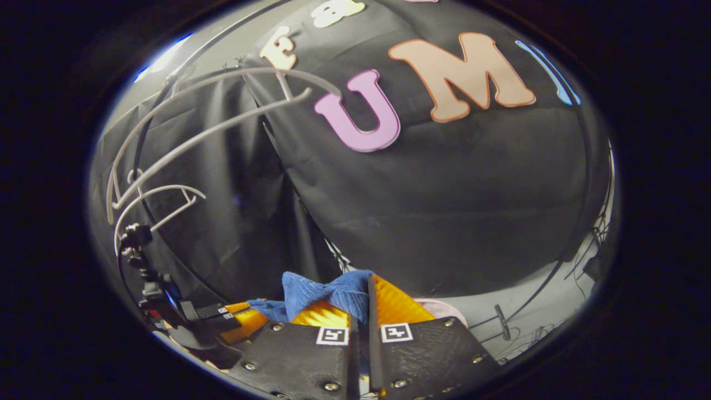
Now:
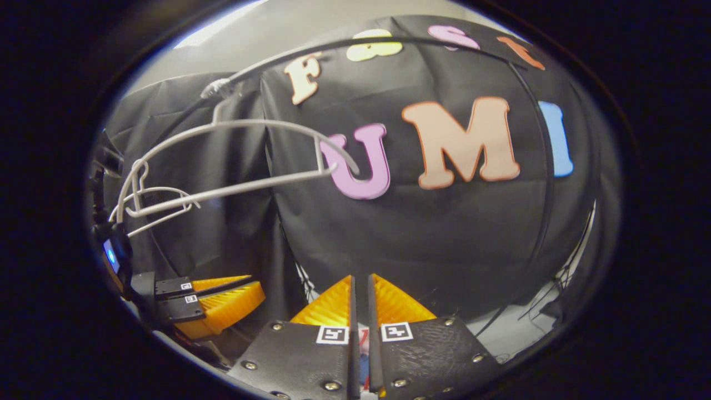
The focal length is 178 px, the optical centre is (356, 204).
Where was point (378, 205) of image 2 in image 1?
[394, 154]
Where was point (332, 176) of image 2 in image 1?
[338, 134]
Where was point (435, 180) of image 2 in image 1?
[449, 112]
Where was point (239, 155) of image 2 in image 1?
[239, 140]
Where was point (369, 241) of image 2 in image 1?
[395, 197]
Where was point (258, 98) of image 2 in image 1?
[243, 87]
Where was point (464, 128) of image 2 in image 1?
[460, 58]
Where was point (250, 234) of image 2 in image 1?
[269, 216]
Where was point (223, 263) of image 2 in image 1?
[245, 253]
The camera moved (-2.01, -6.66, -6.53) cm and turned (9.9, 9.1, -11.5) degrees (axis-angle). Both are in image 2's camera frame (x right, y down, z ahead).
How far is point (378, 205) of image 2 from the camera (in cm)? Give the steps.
Same point in image 1: (394, 154)
Lens distortion: too large to triangulate
Estimated depth ≈ 61.7 cm
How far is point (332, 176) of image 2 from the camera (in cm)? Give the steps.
Same point in image 1: (338, 134)
Lens distortion: too large to triangulate
Estimated depth ≈ 67.0 cm
